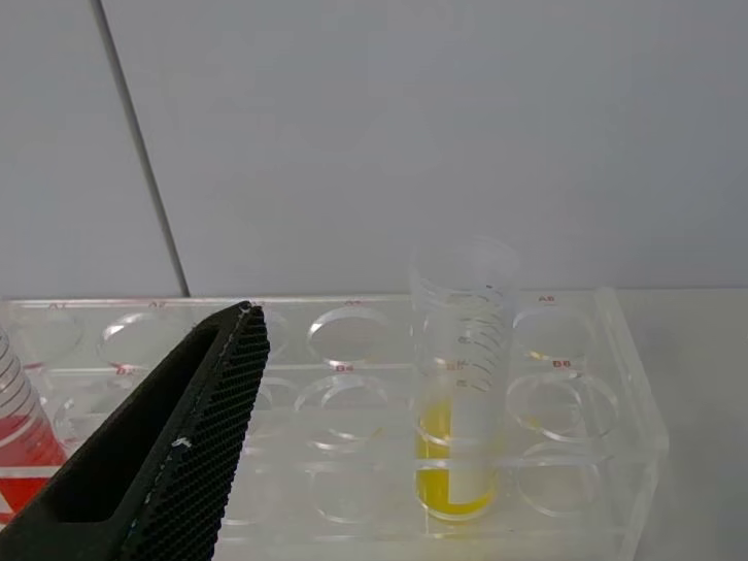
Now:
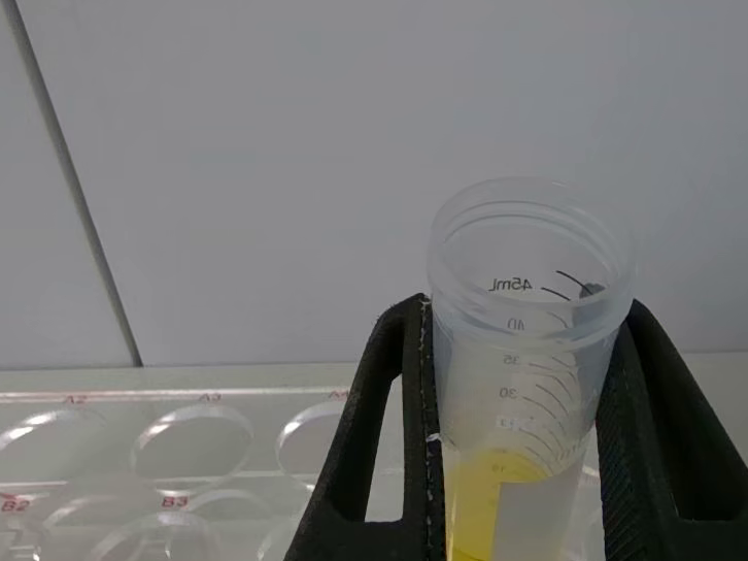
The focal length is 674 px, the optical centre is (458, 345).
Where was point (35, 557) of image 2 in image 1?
hidden
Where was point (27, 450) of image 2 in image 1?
[126, 339]
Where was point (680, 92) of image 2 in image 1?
[635, 66]
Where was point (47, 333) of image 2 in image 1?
[136, 253]
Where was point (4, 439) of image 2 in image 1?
[107, 333]
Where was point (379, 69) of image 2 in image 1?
[399, 47]
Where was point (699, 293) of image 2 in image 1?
[656, 231]
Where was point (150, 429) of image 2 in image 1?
hidden
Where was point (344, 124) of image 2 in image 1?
[371, 89]
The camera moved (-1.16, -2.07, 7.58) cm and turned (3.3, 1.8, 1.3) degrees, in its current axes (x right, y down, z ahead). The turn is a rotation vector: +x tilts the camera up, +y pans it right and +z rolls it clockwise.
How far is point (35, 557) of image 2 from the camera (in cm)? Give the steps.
Match in image 1: hidden, so can't triangulate
Estimated depth ≈ 21.7 cm
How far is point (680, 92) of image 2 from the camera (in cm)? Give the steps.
Match in image 1: (635, 66)
Lens distortion: small
Without the rotation = (635, 66) rotated by (-3.3, -1.8, -1.3) degrees = (603, 109)
Shift in x = 603 - 680 = -77 px
Pixels from centre = 603 - 458 = 145 px
Depth = (focal length · move right - pixels from centre · move ahead) / shift = (674 · (-1.16) - 145 · 7.58) / (-77) = (-781.84 - 1099.1) / (-77) = -1880.94 / (-77) = 24.4 cm
